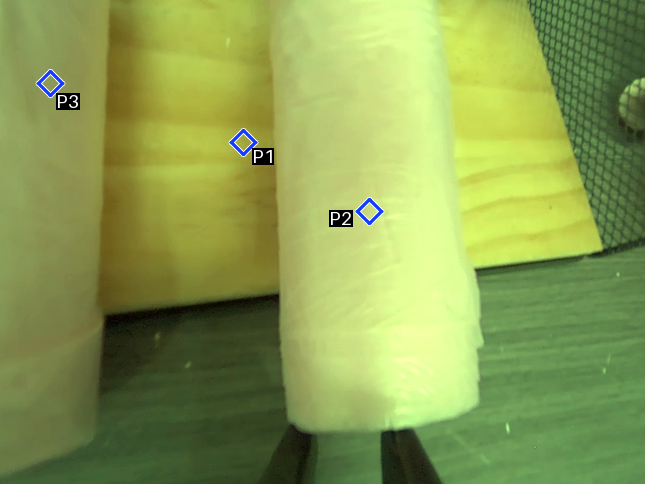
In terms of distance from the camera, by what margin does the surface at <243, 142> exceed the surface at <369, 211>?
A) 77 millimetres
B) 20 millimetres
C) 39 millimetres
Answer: C
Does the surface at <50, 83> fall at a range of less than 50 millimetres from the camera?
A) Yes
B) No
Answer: B
